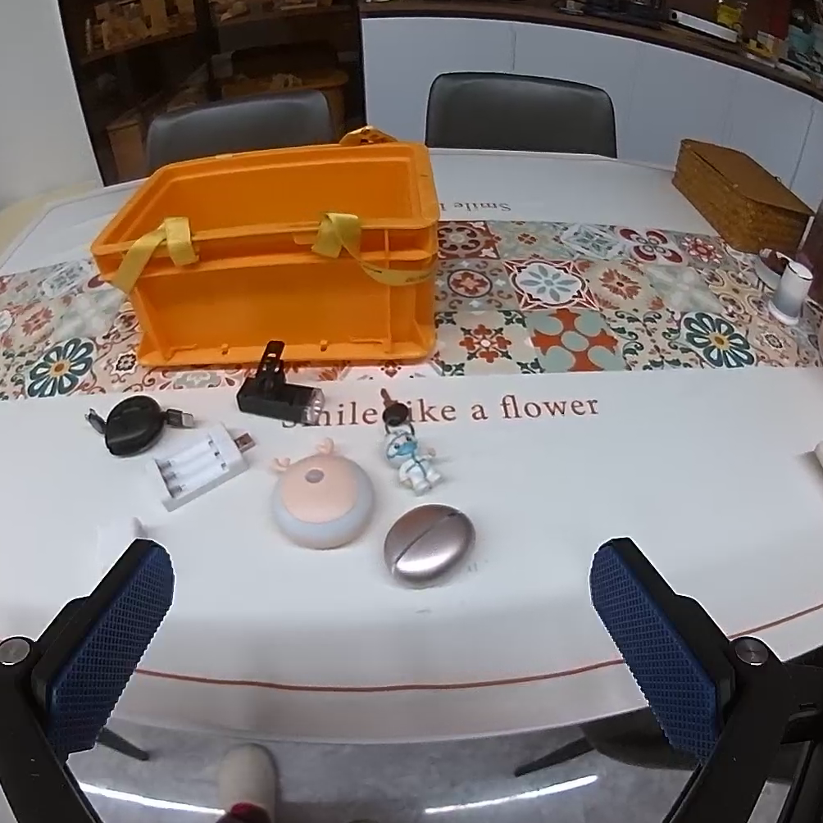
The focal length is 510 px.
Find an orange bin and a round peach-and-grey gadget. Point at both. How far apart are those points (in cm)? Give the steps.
Orange bin: at (312, 247), depth ≈ 37.7 cm
Round peach-and-grey gadget: at (321, 494), depth ≈ 33.6 cm
Offset across the image ≈ 18.2 cm
Depth offset = 37.7 − 33.6 = 4.1 cm
Straight-line distance = √(offset across the image² + depth offset²) = √(18.2² + 4.1²) = 18.7 cm
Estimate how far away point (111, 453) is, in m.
0.393
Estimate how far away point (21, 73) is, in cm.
119.8
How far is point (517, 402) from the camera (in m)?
0.427
